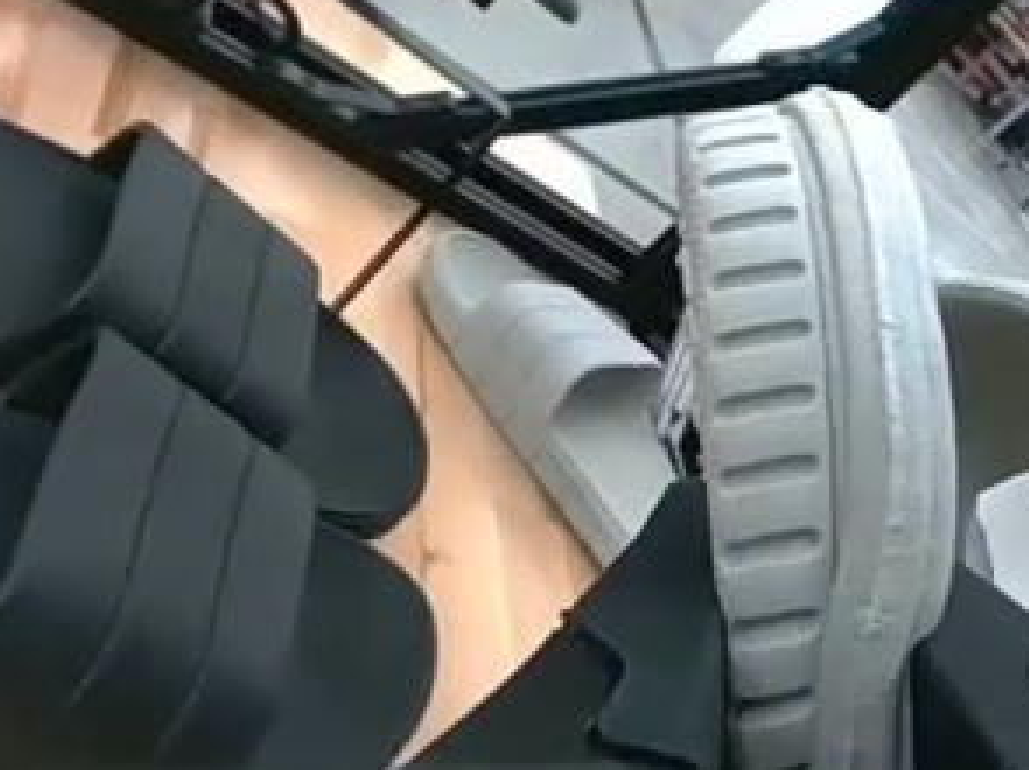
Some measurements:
[INFO] the ribbed strap located at (134, 642) real width: 7.2 centimeters
[INFO] the light grey slide located at (561, 376) distance to camera: 59.5 centimeters
[INFO] the ribbed strap located at (134, 642) range from camera: 25.8 centimeters
